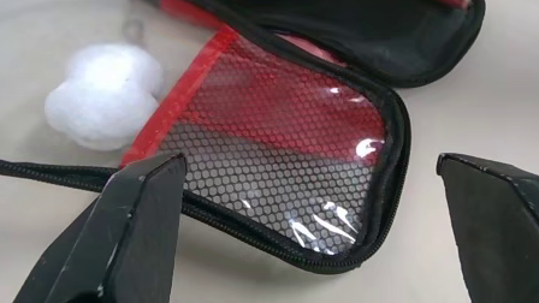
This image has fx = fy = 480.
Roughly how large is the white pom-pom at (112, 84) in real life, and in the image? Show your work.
Physical size: about 5.8 cm
Endpoints: (77, 142), (136, 47)
Size in pixels = sqrt((136 - 77)^2 + (142 - 47)^2) = 112 px
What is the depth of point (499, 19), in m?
0.29
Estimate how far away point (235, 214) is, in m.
0.19
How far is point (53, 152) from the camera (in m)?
0.24
